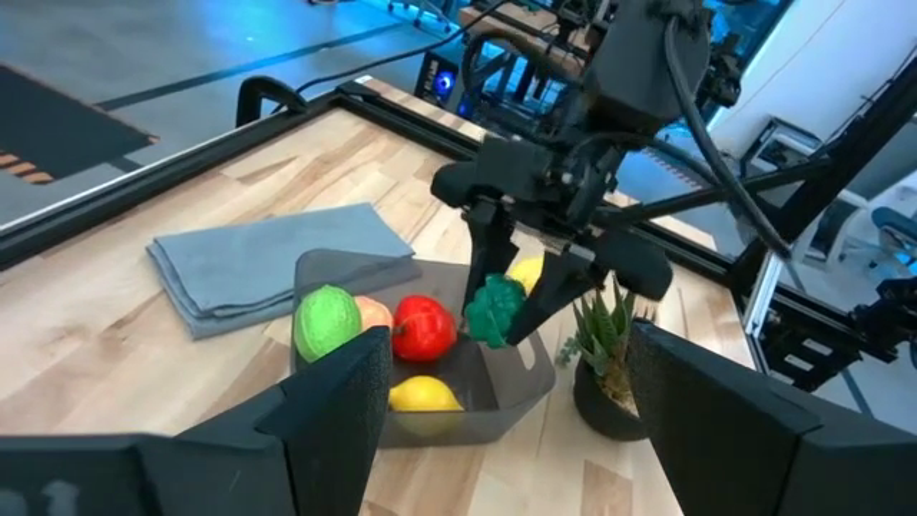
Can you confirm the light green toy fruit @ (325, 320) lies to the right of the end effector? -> no
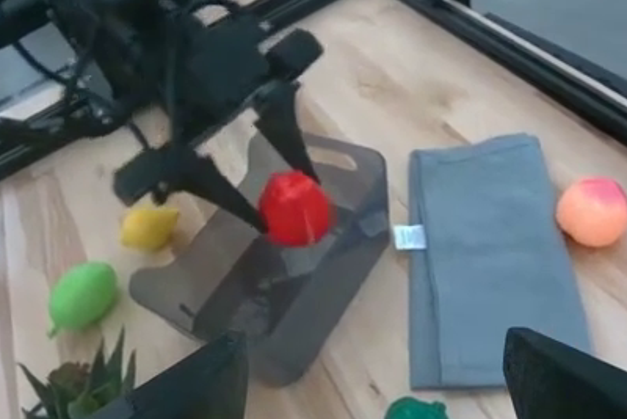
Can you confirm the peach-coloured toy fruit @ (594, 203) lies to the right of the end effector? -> yes
